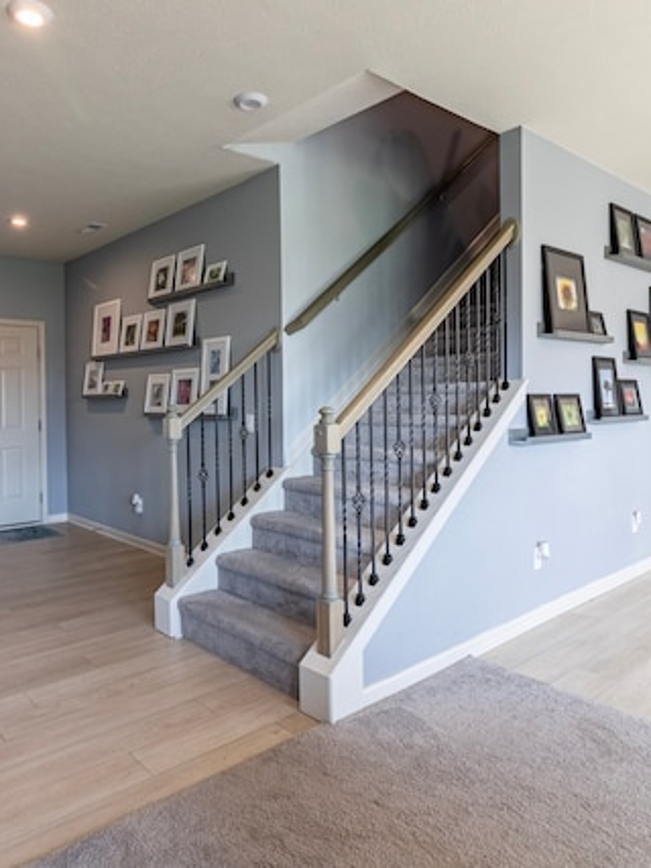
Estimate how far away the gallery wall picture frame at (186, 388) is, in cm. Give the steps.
Edge pixels: (185, 367), (182, 409)
True size ≈ 30.2 cm
Size in the image = √((185 − 182)² + (409 − 367)²) = 42 px
Focal length ≈ 640 px
Distance = focal length × true size ÷ size in the image = 640 × 30.2 ÷ 42 = 460.2 cm
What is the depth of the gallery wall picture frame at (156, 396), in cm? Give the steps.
Edge pixels: (158, 373), (155, 414)
True size ≈ 32.1 cm
Size in the image = √((158 − 155)² + (414 − 373)²) = 41 px
Distance = focal length × true size ÷ size in the image = 640 × 32.1 ÷ 41 = 501.1 cm
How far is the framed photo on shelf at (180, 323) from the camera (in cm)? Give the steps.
Edge pixels: (182, 300), (180, 346)
True size ≈ 33.6 cm
Size in the image = √((182 − 180)² + (346 − 300)²) = 46 px
Distance = focal length × true size ÷ size in the image = 640 × 33.6 ÷ 46 = 467.5 cm
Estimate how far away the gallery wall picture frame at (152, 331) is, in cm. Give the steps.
Edge pixels: (155, 308), (151, 349)
True size ≈ 31.8 cm
Size in the image = √((155 − 151)² + (349 − 308)²) = 41 px
Distance = focal length × true size ÷ size in the image = 640 × 31.8 ÷ 41 = 496.4 cm
